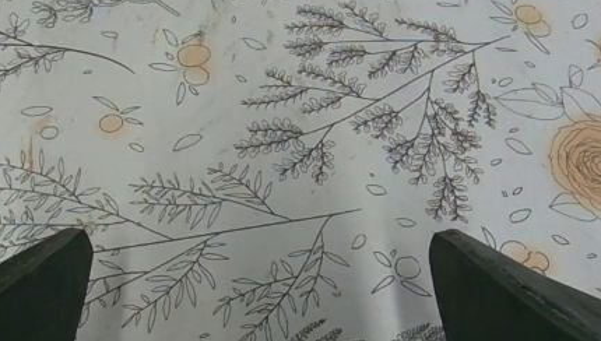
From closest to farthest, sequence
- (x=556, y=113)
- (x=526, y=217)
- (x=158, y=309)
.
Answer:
(x=158, y=309) → (x=526, y=217) → (x=556, y=113)

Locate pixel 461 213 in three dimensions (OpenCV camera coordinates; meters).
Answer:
(0.055, 0.015, 0.211)

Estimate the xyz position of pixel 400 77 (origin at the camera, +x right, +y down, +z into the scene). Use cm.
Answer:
(3.8, -3.6, 23.6)

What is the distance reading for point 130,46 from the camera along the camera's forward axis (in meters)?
0.23

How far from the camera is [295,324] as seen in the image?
0.620 feet

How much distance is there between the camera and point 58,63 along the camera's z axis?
227mm

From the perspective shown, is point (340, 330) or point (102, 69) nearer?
point (340, 330)

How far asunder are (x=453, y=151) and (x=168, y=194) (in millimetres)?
103

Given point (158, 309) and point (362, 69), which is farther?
point (362, 69)

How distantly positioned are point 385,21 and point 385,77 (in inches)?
1.11

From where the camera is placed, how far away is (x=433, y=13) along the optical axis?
0.830ft

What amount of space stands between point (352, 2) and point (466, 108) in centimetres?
6.5

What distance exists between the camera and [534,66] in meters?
0.24

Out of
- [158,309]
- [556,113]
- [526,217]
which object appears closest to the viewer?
[158,309]

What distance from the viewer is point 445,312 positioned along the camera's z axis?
14.3cm

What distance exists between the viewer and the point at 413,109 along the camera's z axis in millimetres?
230

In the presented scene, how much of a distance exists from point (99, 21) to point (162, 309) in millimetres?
122

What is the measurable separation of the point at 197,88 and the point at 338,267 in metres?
0.09

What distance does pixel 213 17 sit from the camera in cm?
24.3

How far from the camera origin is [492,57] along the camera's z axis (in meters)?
0.24

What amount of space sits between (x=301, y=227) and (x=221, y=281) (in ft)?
0.11

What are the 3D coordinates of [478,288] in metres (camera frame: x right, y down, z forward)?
(0.035, 0.023, 0.121)
